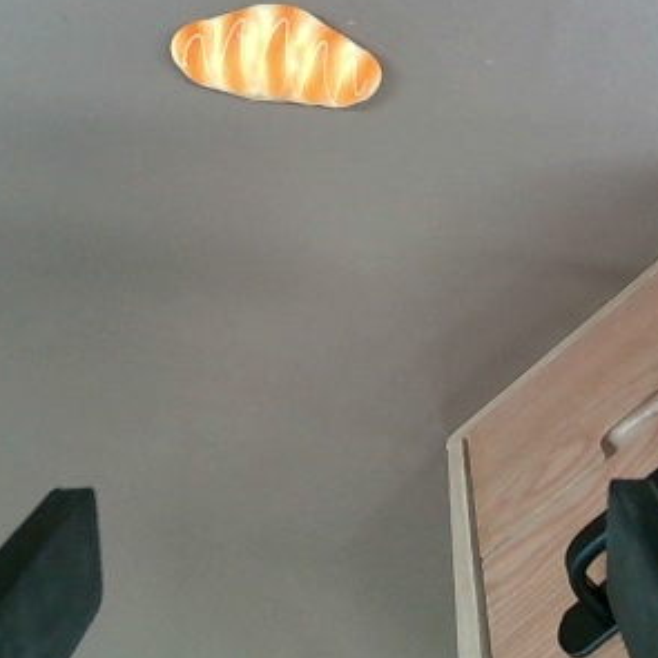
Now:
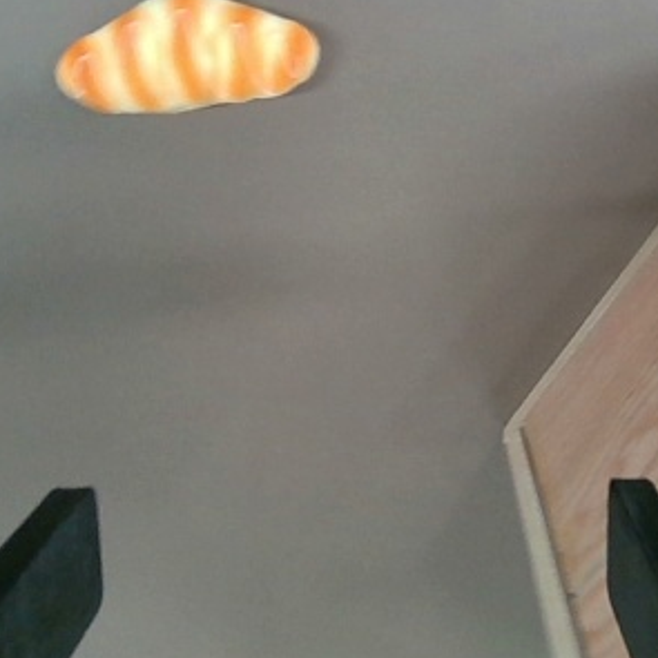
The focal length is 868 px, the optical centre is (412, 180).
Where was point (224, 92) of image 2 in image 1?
[298, 93]
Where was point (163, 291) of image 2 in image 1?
[198, 245]
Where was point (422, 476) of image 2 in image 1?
[369, 463]
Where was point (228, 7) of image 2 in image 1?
[320, 27]
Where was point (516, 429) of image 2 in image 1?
[460, 437]
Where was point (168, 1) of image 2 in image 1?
[275, 9]
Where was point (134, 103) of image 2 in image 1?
[225, 83]
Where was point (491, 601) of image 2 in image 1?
[398, 594]
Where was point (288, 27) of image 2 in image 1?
[363, 55]
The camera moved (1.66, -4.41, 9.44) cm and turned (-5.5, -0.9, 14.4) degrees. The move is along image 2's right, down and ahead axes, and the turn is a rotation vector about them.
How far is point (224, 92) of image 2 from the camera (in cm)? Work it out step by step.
Match in image 1: (298, 93)
Lens distortion: small
Corrected for the turn = (298, 93) rotated by (5.5, 0.9, -14.4) degrees = (282, 39)
Disparity in x = 282 − 224 = 58 px
Pixels from centre = 282 − 412 = -130 px
Depth = (focal length × move right − pixels from centre × move ahead) / disparity = (868 × 1.66 − (-130) × 9.44) / 58 = (1440.88 − (-1227.2)) / 58 = 2668.08 / 58 = 46.0 cm
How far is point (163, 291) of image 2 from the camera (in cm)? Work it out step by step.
Match in image 1: (198, 245)
Lens distortion: small
Corrected for the turn = (198, 245) rotated by (5.5, 0.9, -14.4) degrees = (226, 211)
Disparity in y = 211 − 291 = -80 px
Pixels from centre = 211 − 180 = 31 px
Depth = (focal length × move down − pixels from centre × move ahead) / disparity = (868 × (-4.41) − 31 × 9.44) / (-80) = (-3827.88 − 292.64) / (-80) = -4120.52 / (-80) = 51.5 cm
